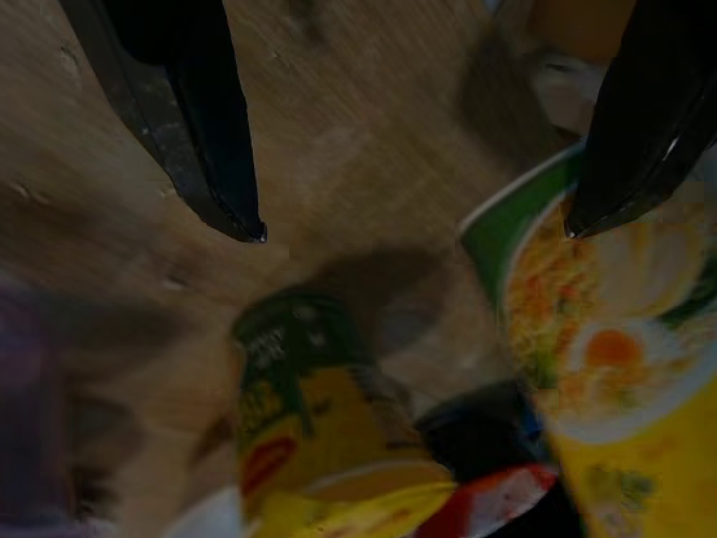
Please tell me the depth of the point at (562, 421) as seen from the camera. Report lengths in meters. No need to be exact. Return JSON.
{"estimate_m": 0.14}

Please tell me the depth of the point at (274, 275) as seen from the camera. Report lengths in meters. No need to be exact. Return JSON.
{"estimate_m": 0.24}

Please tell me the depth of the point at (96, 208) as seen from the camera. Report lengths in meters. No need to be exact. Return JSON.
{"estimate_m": 0.19}

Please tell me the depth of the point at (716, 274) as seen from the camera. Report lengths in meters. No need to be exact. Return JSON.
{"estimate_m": 0.11}

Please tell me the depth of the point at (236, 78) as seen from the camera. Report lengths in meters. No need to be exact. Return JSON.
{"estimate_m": 0.09}

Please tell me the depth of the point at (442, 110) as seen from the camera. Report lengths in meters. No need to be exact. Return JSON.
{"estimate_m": 0.22}

